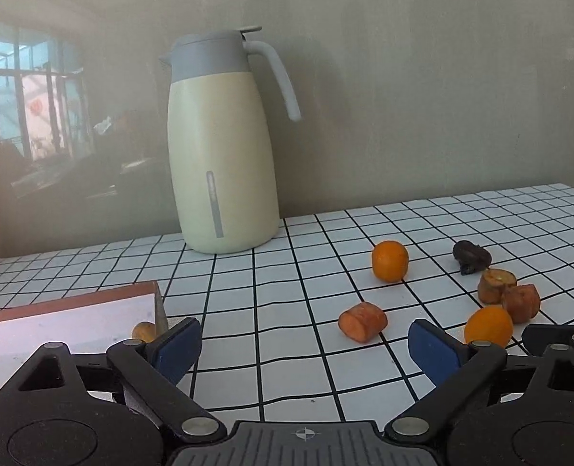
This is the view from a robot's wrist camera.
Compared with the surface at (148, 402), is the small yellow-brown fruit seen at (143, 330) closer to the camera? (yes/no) no
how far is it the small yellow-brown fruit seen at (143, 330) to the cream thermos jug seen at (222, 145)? Roughly 0.231 metres.
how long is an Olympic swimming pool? 50 metres
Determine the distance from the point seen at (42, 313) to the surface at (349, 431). 0.302 metres
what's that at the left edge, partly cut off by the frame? a shallow white tray or box
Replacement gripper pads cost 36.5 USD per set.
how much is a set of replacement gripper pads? A set costs 36.5 USD.
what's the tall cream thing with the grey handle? a thermos jug
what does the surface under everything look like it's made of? It looks like white ceramic tiles with dark grout lines.
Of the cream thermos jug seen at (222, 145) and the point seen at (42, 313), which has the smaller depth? The point seen at (42, 313), it seems.
